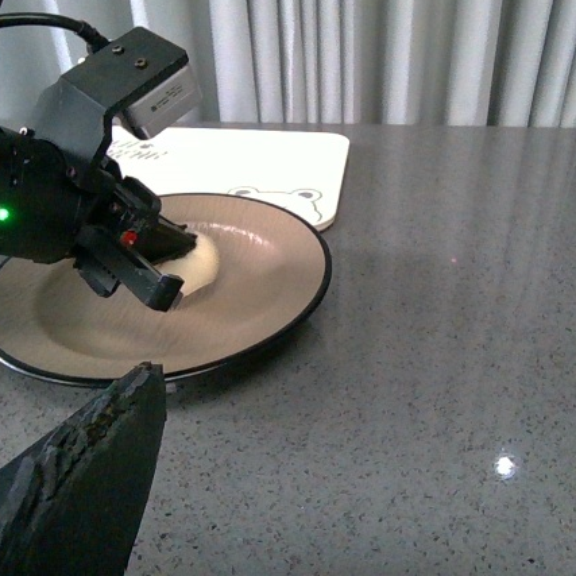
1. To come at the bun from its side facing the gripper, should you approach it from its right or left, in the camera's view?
right
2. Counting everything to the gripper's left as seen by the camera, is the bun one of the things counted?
yes
